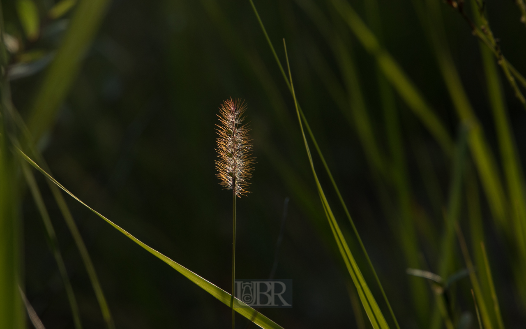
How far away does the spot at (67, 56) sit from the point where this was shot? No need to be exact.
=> Maybe 284mm.
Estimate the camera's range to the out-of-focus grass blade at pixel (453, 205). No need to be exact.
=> About 269mm from the camera.
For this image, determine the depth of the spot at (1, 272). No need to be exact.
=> About 157mm from the camera.
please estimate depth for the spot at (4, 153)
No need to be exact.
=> I'd estimate 156mm.
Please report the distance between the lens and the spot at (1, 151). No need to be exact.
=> Roughly 159mm.
